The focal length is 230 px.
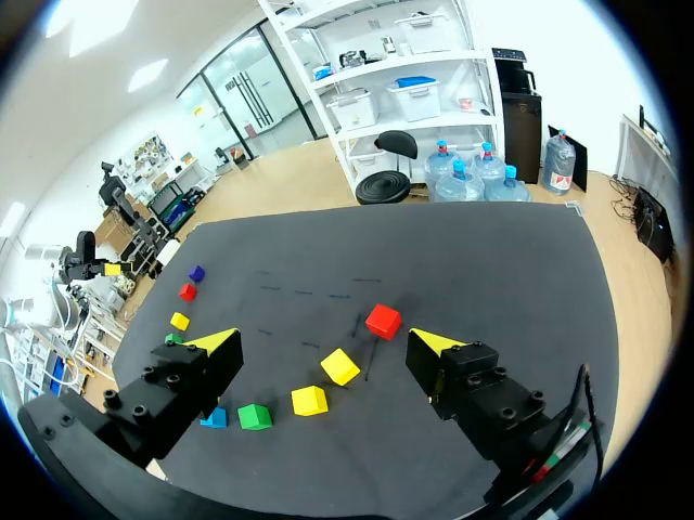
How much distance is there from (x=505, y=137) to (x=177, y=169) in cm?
466.4

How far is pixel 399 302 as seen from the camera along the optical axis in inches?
11.65

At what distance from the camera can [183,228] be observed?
10.315 feet

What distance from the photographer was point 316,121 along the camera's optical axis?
10.135 ft

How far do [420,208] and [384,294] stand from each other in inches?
7.42

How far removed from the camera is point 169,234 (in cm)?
304.2

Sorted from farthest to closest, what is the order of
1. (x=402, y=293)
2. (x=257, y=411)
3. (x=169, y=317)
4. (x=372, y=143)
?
1. (x=372, y=143)
2. (x=169, y=317)
3. (x=402, y=293)
4. (x=257, y=411)

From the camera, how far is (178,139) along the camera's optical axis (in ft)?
10.64

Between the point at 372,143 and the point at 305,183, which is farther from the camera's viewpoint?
the point at 305,183

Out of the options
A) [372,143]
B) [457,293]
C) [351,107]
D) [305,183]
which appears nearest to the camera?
[457,293]

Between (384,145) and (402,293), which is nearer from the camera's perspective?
(402,293)

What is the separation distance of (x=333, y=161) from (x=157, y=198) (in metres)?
3.00

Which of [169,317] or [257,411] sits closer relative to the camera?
[257,411]

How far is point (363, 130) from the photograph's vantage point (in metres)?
1.30

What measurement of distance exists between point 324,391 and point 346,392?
28mm

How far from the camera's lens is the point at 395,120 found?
1231mm

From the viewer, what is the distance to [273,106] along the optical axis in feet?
9.87

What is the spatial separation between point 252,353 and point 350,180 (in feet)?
5.15

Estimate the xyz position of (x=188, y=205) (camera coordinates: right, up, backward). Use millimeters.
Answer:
(-2501, 820, -3374)

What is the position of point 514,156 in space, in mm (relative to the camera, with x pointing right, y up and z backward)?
(1222, 642, -1069)

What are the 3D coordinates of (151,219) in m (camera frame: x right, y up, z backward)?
(-2.731, 0.499, -2.654)

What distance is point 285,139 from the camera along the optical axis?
3477 millimetres

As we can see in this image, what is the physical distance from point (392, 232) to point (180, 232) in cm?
372.2
